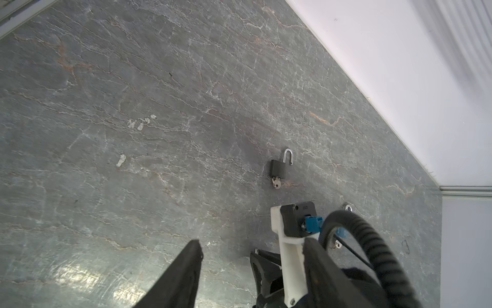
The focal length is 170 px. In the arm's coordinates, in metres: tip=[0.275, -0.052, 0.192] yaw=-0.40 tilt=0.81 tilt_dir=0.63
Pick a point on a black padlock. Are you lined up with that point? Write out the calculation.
Black padlock: at (277, 167)
Going straight down, the gripper lands at: (187, 213)
Error right in the image: about 0.155 m
Error up in the image: about 0.070 m
Image right, in the arm's axes = (cos(yaw), sin(yaw)) = (cos(-0.40), sin(-0.40)) = (0.921, -0.389)
Image up, in the arm's axes = (-sin(yaw), cos(yaw)) = (0.389, 0.921)
Move = error right * image right + error up * image up = 0.155 * (0.921, -0.389) + 0.070 * (0.389, 0.921) = (0.170, 0.004) m
Goal = tip + move = (0.275, -0.052) + (0.170, 0.004) = (0.445, -0.048) m
Length of the move = sqrt(0.170^2 + 0.004^2) = 0.170 m
Lined up (within 0.02 m)? 0.170 >= 0.02, so no
